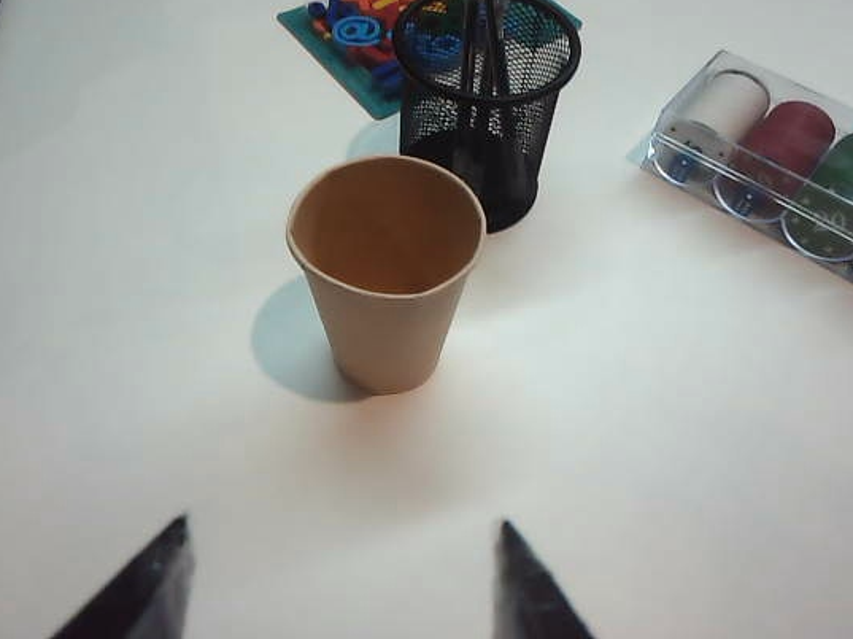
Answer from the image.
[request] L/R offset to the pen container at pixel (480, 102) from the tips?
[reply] 1.5 inches right
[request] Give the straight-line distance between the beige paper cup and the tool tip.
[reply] ~9.3 inches
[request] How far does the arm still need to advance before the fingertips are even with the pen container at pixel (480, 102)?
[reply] ~9.8 inches
